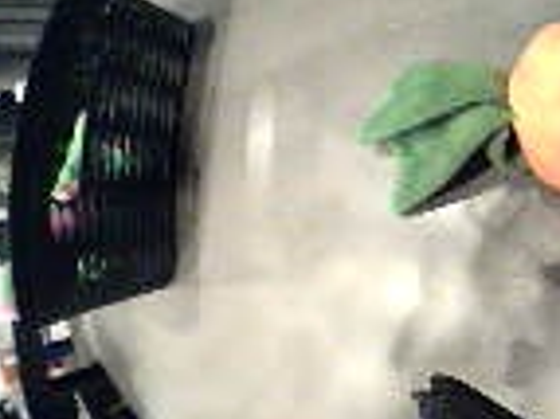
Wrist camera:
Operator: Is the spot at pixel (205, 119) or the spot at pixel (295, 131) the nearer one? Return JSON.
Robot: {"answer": "spot at pixel (295, 131)"}
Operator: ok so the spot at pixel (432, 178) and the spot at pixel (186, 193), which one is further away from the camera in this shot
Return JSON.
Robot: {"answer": "spot at pixel (186, 193)"}
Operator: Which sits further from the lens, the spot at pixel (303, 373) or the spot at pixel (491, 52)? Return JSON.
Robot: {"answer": "spot at pixel (303, 373)"}
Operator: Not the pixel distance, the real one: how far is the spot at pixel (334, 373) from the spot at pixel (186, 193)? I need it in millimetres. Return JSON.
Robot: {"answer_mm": 188}
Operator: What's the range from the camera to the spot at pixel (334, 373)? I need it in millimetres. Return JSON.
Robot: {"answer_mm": 147}
